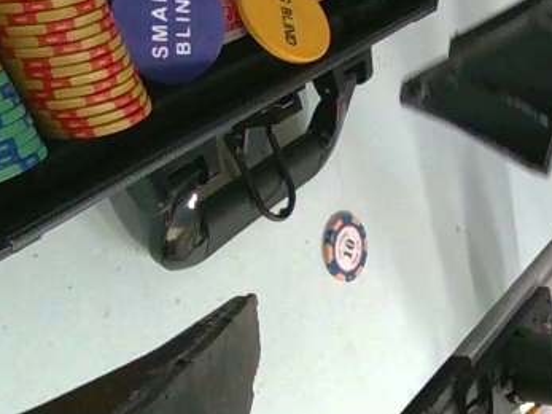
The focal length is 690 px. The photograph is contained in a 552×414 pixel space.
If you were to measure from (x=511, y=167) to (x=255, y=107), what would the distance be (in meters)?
0.391

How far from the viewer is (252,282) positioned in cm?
35.8

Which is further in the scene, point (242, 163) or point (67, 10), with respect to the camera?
point (242, 163)

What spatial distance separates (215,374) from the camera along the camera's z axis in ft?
0.383

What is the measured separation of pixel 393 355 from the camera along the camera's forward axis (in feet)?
1.505

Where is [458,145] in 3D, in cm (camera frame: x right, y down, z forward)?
(14.4, -4.9, 52.6)

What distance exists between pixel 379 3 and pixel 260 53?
0.332 feet

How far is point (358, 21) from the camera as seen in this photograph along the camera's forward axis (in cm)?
35.6

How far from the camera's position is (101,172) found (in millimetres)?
242

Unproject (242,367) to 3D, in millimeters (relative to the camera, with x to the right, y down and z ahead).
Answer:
(-6, 31, 134)

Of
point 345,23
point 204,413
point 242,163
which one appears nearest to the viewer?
point 204,413

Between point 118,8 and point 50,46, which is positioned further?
point 118,8

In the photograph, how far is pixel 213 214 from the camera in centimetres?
30.9

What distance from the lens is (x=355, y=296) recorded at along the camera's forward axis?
1.393 feet

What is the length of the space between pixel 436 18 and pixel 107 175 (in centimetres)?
33.7

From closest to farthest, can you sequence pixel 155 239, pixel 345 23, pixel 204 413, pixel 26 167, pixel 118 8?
pixel 204 413 → pixel 26 167 → pixel 118 8 → pixel 155 239 → pixel 345 23

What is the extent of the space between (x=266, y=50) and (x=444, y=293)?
0.281m

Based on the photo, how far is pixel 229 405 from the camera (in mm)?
125

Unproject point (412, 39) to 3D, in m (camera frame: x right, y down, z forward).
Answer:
(0.096, -0.118, 0.475)

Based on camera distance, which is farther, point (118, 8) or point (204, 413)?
point (118, 8)

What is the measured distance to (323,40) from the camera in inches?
12.75

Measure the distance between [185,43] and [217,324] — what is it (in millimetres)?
178

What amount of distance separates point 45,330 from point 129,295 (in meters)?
0.039
